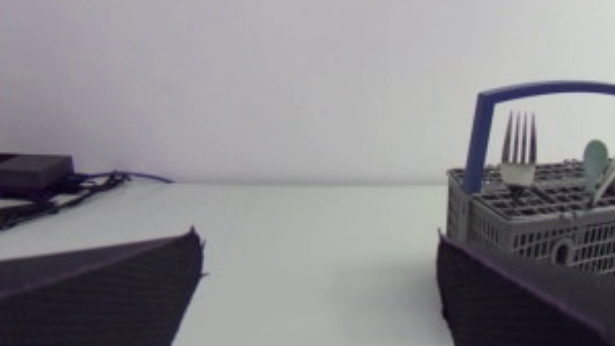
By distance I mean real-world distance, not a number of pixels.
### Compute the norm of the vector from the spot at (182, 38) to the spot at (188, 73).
0.062 m

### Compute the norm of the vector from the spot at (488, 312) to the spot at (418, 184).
0.754 m

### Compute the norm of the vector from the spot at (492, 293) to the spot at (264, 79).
0.736 m

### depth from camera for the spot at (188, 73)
Somewhere near 0.786 m.

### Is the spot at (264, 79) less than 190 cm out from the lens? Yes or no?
yes

